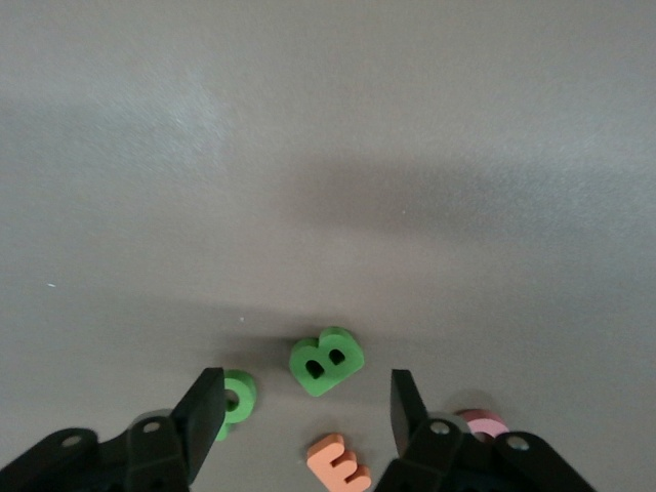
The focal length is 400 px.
The distance between the camera and the spot at [197, 434] comes out to 126 millimeters.
The photo places the spot at [278, 276] at a depth of 182 millimeters.
The distance from the camera to the spot at [479, 195] is 175 millimeters.
The spot at [47, 453] lies at roughly 99 millimeters from the camera.
The spot at [330, 276] is at a depth of 183 millimeters.
